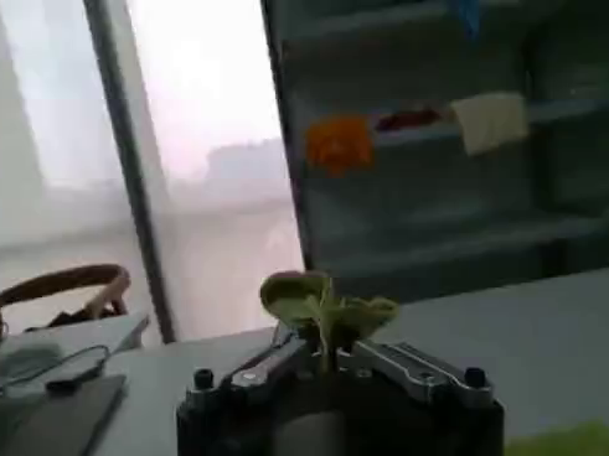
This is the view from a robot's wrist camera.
does the point at (243, 211) sit further than 3 m away from the lens
(Y/N)
N

How far away does the point at (61, 368) sit from the point where this was shot (m)? Roughly is fine.
0.6

Camera-to-point at (325, 182) range (m)? Roughly is fine.
1.6

The point at (187, 51) is how far from the camera (m)? Roughly is fine.
1.7

Guess how far the point at (165, 154) is from the lens. I need it in m. Roughly is fine.
1.8

What distance separates the point at (61, 368) from the point at (165, 154) (m)? Roughly is fine.
1.3

the depth at the point at (205, 241) (m)? Roughly is fine.
1.8

How far is the point at (205, 241) located from the point at (325, 182) (m)? Roughly is fine.
0.6

